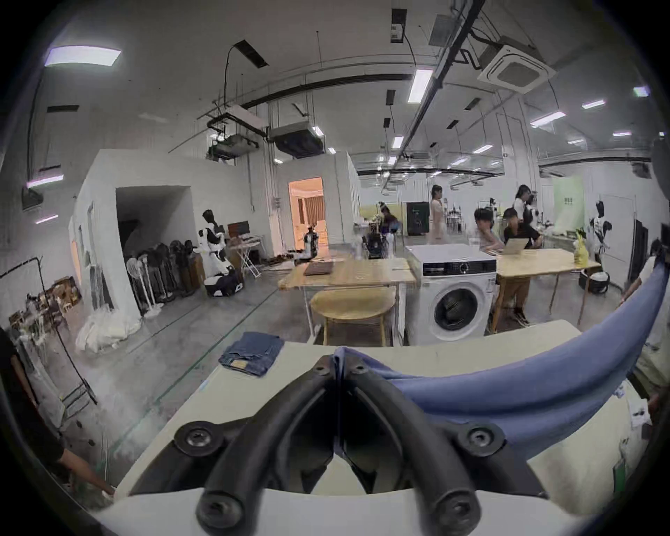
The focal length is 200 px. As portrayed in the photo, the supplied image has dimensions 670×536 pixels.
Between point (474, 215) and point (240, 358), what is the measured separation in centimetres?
266.3

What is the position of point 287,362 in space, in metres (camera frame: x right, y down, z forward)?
(-0.215, 0.419, 0.810)

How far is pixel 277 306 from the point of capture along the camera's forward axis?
2.677 m

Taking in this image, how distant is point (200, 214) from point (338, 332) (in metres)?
4.131

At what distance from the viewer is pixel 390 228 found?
5.617 metres

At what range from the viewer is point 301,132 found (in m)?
4.044

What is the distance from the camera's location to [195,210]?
3.681 meters

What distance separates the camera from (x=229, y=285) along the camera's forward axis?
311.7 cm

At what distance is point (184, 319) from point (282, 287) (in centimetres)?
221.2

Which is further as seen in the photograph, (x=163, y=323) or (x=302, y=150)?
(x=302, y=150)

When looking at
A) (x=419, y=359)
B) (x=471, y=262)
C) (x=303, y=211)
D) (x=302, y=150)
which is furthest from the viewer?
(x=303, y=211)

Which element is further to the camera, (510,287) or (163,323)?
(163,323)

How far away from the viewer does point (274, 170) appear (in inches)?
219.77

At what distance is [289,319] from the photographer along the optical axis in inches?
92.15

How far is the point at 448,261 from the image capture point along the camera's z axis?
114.1 centimetres

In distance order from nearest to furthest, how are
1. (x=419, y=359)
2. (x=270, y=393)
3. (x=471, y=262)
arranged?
(x=270, y=393) < (x=419, y=359) < (x=471, y=262)

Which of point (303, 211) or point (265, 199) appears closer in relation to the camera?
point (265, 199)

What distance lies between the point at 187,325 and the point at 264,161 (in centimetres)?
486.0

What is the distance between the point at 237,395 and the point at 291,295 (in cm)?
249.1

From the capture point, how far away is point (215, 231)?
3.001m

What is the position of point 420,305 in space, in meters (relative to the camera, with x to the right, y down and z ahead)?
(0.575, 0.252, 1.254)

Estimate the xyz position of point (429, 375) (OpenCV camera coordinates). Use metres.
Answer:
(0.367, 0.419, 0.652)

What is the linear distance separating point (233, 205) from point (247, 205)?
561mm
